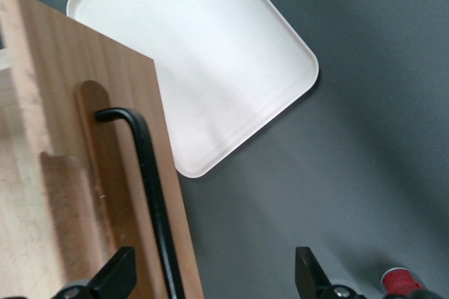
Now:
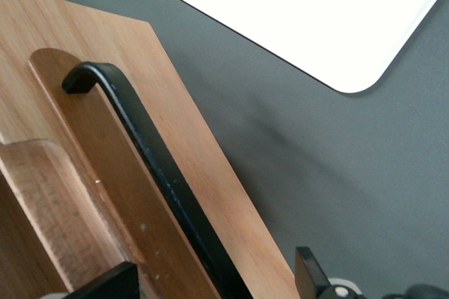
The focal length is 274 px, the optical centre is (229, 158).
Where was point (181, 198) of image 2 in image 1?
moved
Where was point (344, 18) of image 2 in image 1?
[196, 125]
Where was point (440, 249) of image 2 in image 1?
[213, 297]
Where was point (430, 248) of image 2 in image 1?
[207, 295]
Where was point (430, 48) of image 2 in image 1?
[237, 167]
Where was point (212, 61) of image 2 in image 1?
hidden
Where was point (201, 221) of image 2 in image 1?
moved
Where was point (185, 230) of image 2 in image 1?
moved
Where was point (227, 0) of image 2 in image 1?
hidden
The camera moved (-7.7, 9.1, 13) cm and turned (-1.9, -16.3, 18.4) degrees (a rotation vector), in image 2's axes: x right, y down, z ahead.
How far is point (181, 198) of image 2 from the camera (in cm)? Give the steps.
In image 1: it moved, so can't triangulate
Depth ~ 13.5 cm
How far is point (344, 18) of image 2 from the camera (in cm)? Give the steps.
In image 1: (196, 125)
Lens distortion: small
Without the rotation = (196, 125) rotated by (1.9, 16.3, -18.4) degrees = (263, 115)
Shift in y = 115 - 18 = 97 px
Pixels from centre = 115 - 158 = -43 px
Depth = (focal length * move down - pixels from centre * move ahead) / shift = (274 * 9.1 - (-43) * 13) / 97 = (2493.4 - (-559)) / 97 = 3052.4 / 97 = 31.5 cm
